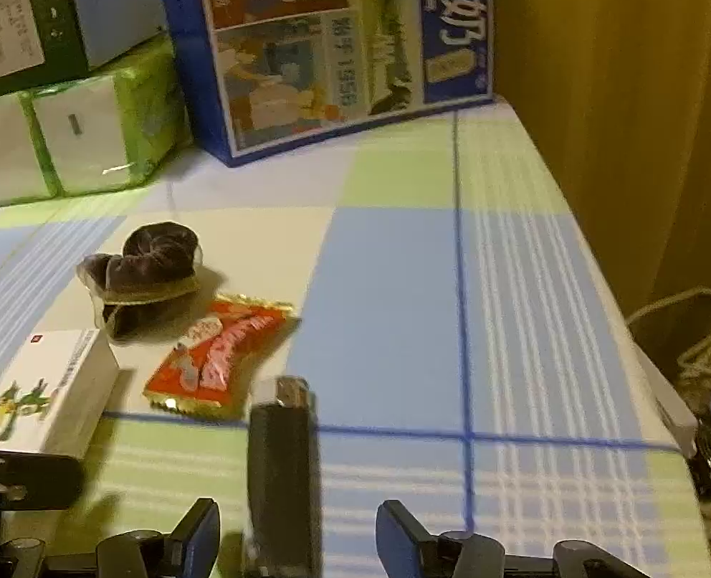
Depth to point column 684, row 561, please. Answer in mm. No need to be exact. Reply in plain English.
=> That's 148 millimeters.
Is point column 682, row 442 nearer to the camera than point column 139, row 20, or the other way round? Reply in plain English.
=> That would be point column 139, row 20.
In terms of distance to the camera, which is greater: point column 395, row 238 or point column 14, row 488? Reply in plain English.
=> Probably point column 395, row 238.
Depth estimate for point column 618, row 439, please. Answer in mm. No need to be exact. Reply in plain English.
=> It's roughly 193 millimeters from the lens.
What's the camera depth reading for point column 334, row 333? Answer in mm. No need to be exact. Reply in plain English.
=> I'd say 247 millimeters.
